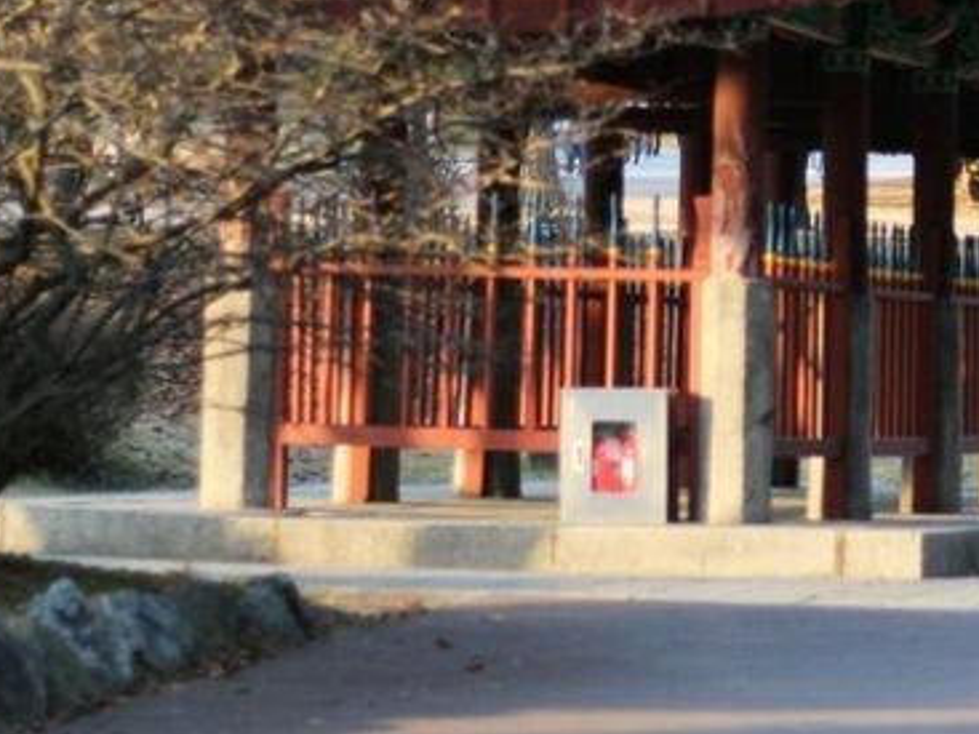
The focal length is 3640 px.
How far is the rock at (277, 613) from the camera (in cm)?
1428.9
